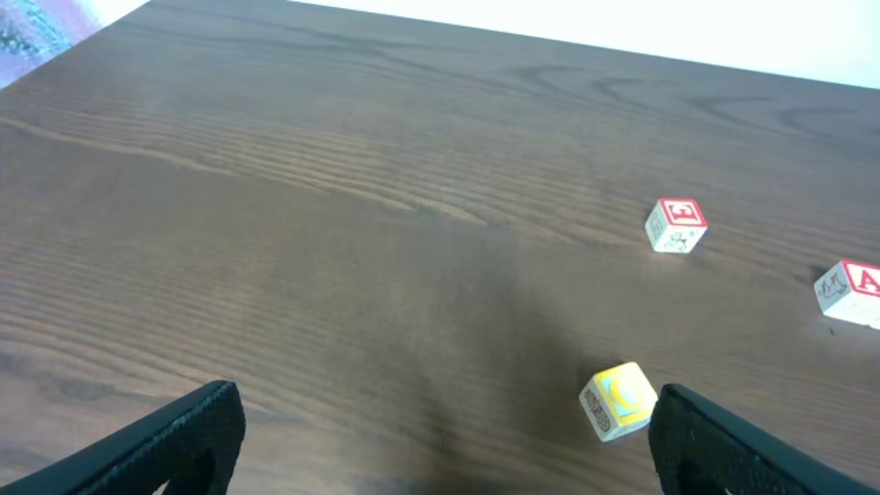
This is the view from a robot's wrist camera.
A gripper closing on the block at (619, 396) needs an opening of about 4 cm.
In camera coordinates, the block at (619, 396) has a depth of 24 cm.
